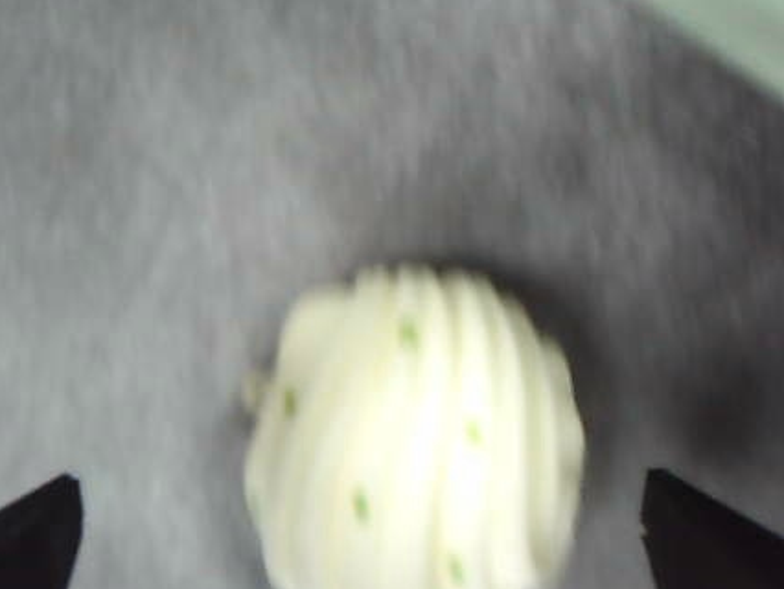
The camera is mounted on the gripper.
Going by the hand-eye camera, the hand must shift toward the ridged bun up.
